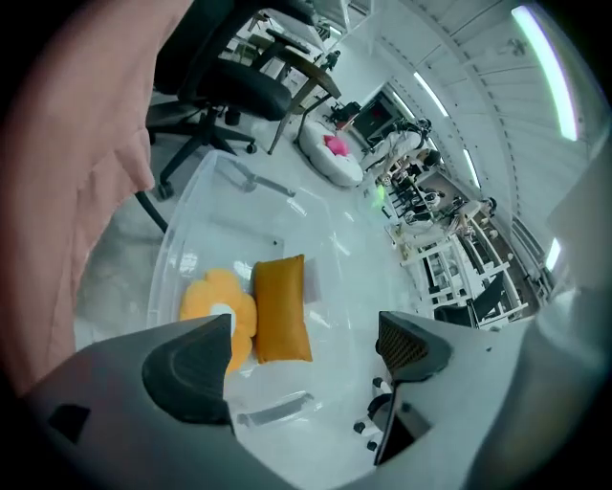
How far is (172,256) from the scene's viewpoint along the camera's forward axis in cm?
20.3

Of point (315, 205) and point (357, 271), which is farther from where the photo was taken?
point (357, 271)

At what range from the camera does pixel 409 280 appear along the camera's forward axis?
6.203 ft

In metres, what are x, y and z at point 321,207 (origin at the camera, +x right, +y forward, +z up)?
(0.058, 0.534, 0.146)

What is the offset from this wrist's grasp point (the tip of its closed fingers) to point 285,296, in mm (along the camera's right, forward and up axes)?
(-76, 338, -109)

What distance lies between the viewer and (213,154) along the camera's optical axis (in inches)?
11.94

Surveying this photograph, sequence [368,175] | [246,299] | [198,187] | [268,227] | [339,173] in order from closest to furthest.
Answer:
[198,187], [246,299], [268,227], [339,173], [368,175]

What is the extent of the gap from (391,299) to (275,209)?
1404 mm

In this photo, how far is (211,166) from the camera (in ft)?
1.03

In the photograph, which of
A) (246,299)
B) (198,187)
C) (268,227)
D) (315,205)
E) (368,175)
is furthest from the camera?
(368,175)

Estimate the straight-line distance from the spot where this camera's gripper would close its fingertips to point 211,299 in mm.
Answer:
334

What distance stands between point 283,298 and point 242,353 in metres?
0.22

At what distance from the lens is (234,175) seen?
38.9cm

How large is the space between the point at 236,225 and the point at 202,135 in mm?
451

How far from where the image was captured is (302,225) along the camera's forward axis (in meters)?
0.62

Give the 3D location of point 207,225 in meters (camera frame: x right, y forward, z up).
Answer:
(-0.383, 0.497, 0.079)

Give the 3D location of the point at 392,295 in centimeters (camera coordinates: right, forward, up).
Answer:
(89.5, 133.4, -51.7)

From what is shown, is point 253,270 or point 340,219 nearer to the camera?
point 253,270

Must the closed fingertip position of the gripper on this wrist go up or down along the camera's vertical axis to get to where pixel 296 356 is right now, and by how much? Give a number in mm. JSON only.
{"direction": "down", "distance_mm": 301}

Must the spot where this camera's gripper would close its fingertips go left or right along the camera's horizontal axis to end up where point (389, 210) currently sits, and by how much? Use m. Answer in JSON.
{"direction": "right", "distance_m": 0.889}

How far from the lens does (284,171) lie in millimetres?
993

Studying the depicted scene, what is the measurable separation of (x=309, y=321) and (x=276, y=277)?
0.618 feet

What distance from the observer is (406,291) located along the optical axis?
165.7 centimetres

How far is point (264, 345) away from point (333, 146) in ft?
5.34

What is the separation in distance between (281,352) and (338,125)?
211.65 inches

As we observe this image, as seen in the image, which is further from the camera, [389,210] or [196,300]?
[389,210]

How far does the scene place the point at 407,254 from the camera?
2088 mm
